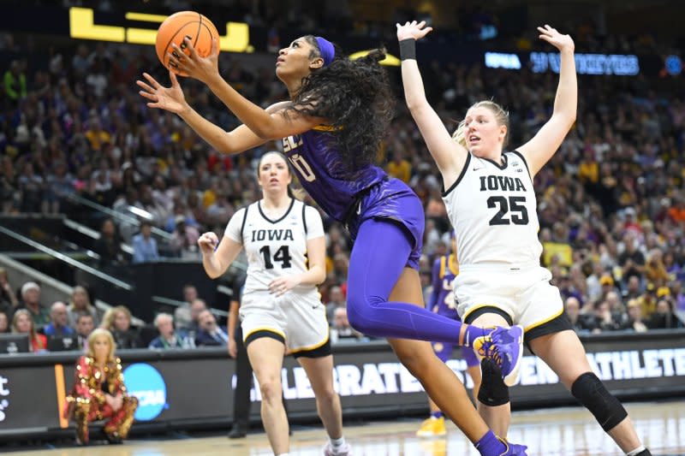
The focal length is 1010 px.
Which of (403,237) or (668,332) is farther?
(668,332)

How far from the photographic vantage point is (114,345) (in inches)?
404

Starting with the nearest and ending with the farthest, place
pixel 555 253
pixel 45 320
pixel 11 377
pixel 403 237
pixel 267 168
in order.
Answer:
pixel 403 237 → pixel 267 168 → pixel 11 377 → pixel 45 320 → pixel 555 253

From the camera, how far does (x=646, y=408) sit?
12.1 metres

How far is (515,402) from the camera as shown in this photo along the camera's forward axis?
40.4 ft

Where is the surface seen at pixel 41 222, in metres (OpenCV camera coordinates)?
(-4.70, -0.09, 15.82)

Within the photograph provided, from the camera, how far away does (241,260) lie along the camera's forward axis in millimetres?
16375

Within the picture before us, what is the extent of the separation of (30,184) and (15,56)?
4.47 metres

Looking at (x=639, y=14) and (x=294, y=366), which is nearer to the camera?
(x=294, y=366)

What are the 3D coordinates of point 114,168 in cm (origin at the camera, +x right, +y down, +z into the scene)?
(-387, -102, 1719)

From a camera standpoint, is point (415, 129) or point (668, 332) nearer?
point (668, 332)

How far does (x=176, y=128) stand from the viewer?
19.6 meters

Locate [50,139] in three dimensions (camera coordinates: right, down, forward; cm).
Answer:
(-511, -156, 1770)

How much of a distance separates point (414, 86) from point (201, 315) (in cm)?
735

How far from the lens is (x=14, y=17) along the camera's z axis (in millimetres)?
19578

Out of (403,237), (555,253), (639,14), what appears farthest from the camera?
(639,14)

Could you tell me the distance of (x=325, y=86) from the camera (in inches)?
214

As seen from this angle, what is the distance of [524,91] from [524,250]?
21.7 meters

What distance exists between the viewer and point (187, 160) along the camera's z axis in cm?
1895

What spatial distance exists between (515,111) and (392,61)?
16.8 ft

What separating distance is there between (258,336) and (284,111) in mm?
2434

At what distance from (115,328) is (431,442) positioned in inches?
164

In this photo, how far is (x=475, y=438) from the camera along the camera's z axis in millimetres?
5133
